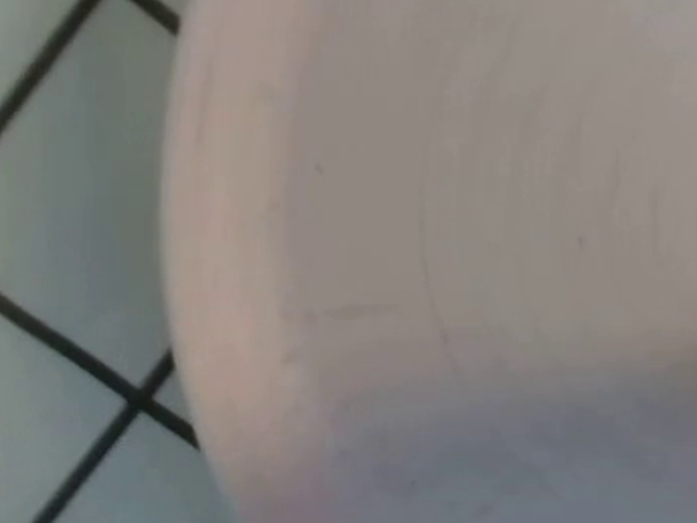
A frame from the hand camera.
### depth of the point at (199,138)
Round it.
18 cm.

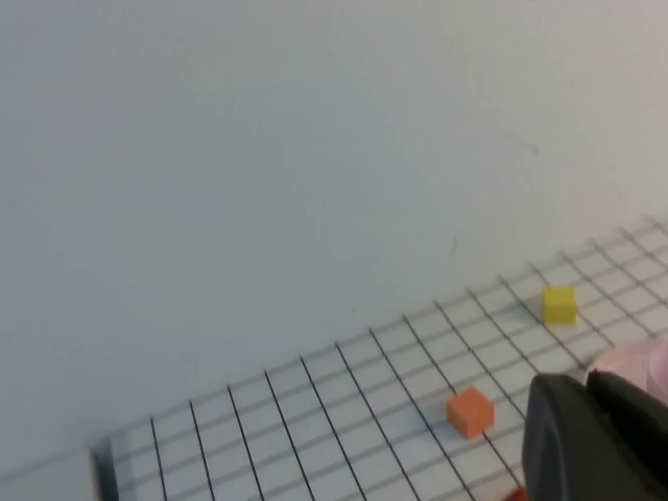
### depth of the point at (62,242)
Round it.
59 cm.

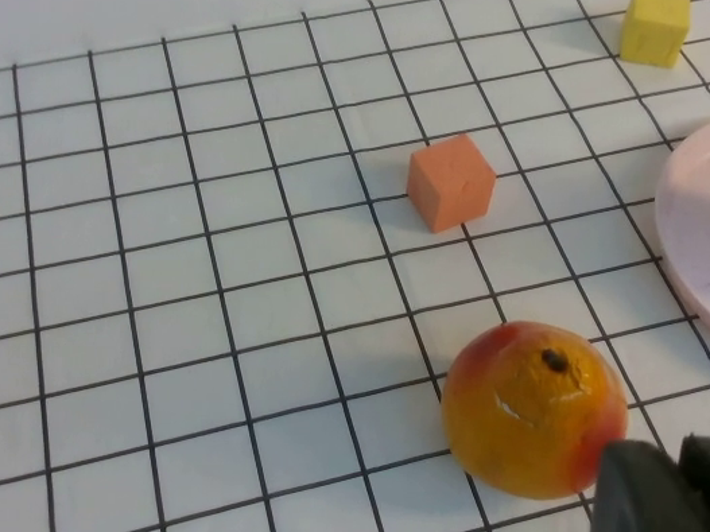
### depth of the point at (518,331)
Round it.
36 cm.

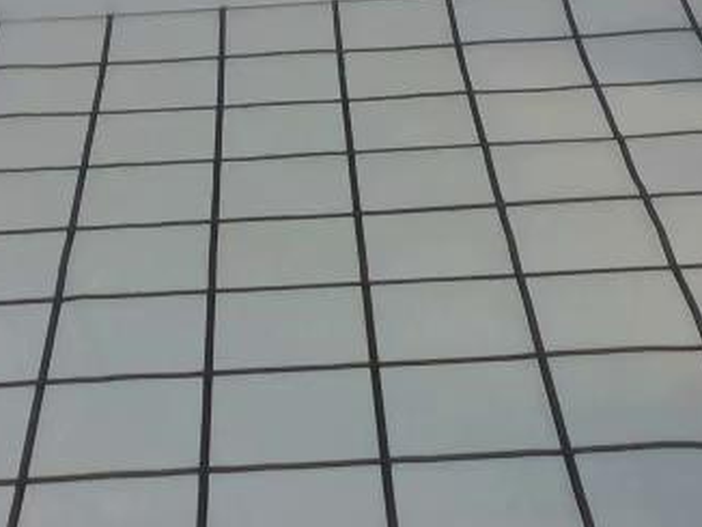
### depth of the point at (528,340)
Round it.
40 cm.

